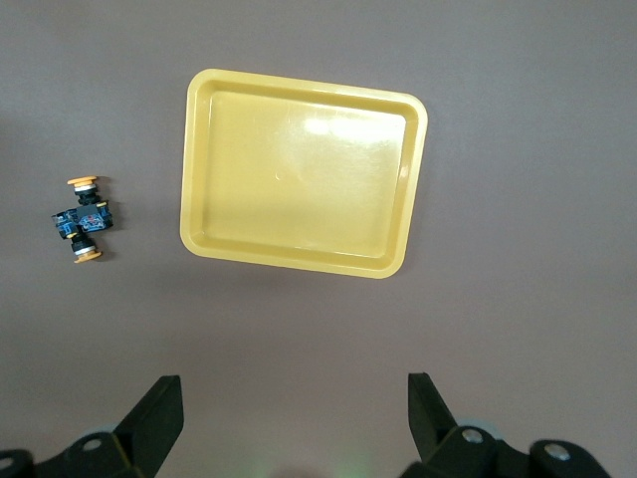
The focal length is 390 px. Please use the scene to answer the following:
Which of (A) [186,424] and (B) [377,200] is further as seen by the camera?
(A) [186,424]

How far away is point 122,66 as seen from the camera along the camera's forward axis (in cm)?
54.5

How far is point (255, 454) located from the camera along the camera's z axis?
67.1cm

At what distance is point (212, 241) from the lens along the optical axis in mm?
586

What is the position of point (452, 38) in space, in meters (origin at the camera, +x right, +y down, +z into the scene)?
(0.181, -0.278, 0.526)

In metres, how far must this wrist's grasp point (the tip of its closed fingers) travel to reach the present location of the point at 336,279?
0.44

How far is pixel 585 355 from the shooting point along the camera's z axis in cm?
61.6

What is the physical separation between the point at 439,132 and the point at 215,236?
367 mm

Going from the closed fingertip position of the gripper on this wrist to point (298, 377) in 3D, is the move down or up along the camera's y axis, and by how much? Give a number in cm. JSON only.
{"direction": "down", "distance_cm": 16.8}

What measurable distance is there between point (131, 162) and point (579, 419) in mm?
833

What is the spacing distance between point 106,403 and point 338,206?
522 mm

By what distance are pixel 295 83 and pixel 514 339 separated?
51.5cm

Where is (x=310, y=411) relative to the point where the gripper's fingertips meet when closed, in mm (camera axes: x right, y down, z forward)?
(-7, 230, 487)

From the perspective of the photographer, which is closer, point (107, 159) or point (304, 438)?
point (107, 159)

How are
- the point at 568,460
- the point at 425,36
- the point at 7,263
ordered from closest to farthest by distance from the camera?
the point at 568,460, the point at 425,36, the point at 7,263

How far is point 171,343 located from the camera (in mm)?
632

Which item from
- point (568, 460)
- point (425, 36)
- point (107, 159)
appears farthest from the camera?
point (107, 159)

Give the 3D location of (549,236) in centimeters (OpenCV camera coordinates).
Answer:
(34.7, -0.6, 57.9)

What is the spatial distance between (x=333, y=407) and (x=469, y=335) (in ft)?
0.83

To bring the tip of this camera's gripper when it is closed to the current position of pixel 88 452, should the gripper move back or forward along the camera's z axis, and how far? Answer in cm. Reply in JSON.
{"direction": "back", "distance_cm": 6.4}

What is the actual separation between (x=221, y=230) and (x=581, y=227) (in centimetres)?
54.6

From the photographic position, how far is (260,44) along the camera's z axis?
53.4 cm

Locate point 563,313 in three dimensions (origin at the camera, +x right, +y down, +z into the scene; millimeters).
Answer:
(384, 115, 603)

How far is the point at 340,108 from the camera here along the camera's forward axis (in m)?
0.55

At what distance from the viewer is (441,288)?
0.60m

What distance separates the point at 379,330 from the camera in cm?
61.7
